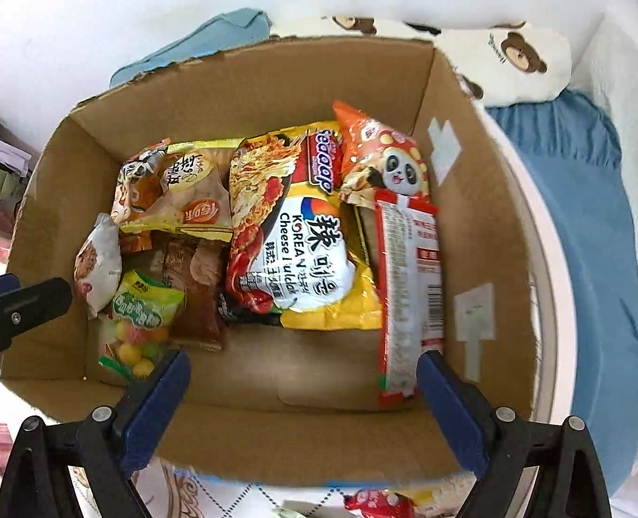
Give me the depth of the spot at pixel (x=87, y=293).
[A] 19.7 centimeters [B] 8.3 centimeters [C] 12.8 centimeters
A

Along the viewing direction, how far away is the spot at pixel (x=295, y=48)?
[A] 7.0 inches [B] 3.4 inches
A

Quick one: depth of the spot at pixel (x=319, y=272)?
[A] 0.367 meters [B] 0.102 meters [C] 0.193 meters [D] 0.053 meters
C

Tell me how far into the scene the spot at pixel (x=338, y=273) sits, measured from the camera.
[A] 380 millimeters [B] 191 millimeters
B

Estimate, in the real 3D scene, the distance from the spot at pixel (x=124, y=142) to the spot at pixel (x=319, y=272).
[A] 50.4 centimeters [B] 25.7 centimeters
B

